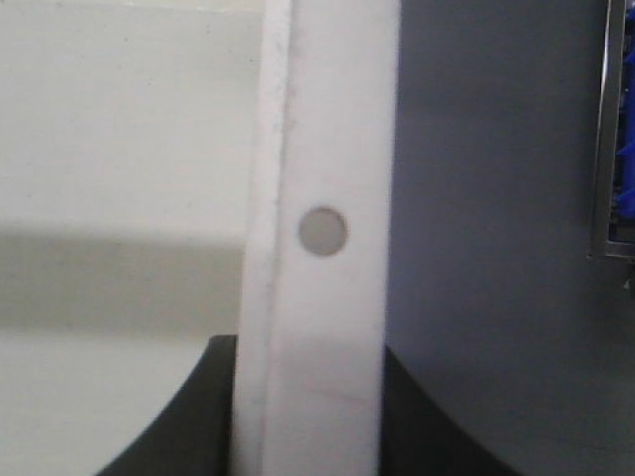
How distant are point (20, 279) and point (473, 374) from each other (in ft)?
2.537

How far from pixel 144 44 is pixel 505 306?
2.436 feet

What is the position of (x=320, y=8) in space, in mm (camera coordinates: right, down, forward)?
(0, -33, 87)

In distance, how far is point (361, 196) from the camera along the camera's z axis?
3.26 inches

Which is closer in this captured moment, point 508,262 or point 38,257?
point 38,257

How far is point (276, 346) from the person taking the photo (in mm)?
81

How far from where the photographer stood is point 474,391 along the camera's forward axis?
40.48 inches

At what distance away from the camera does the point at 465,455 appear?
0.079 meters

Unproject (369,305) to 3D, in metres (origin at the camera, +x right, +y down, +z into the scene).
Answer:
(0.007, 0.009, 0.082)

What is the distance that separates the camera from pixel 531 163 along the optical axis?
104.4 centimetres

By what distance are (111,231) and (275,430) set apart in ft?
1.320

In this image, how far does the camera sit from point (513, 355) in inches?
40.28

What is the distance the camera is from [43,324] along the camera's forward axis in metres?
0.426

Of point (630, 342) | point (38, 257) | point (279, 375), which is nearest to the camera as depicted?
point (279, 375)

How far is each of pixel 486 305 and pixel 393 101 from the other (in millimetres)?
989

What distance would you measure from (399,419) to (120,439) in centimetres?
34.3

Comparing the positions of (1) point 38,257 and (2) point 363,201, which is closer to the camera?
(2) point 363,201

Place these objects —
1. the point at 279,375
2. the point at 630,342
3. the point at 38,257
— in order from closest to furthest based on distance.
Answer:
the point at 279,375 < the point at 38,257 < the point at 630,342

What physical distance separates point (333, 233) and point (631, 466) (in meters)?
1.106

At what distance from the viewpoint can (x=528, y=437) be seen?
1.014 m

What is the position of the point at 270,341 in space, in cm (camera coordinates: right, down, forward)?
(-0.6, 1.4, 8.2)

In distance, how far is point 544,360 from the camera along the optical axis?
101.8 centimetres

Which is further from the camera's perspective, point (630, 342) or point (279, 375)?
point (630, 342)
